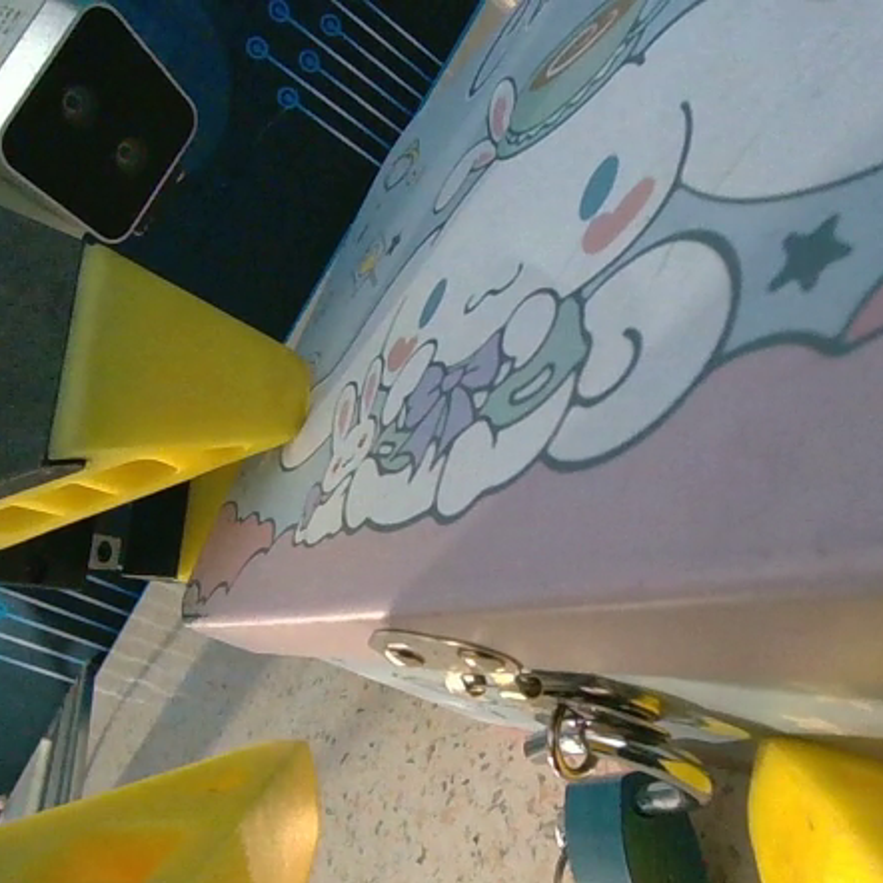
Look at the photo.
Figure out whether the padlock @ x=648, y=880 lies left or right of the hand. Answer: right
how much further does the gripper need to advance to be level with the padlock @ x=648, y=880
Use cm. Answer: 0.5
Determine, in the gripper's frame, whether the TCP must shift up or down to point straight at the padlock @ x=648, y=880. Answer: down
